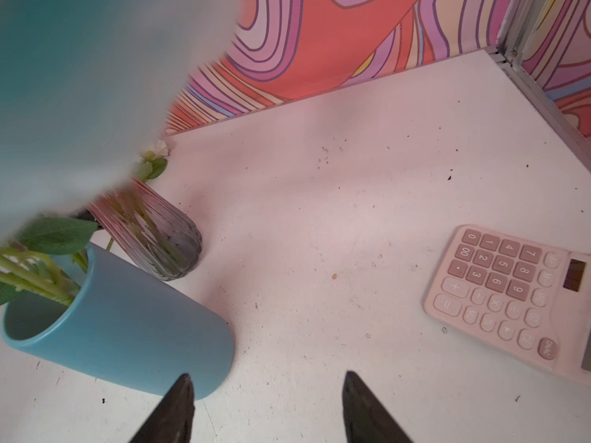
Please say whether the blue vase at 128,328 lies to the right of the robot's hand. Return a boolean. False
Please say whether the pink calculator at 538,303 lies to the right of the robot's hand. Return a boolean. True
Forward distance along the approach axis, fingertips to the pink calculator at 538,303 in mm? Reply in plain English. Estimated 139 mm.
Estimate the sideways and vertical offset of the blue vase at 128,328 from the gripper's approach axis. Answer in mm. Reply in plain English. Aligning the claw with the blue vase at 128,328 in the gripper frame takes 100 mm to the left and 53 mm down.
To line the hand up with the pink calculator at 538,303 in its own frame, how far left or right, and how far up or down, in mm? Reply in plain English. Shift 260 mm to the right and 79 mm down.
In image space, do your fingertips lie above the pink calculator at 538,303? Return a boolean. False.
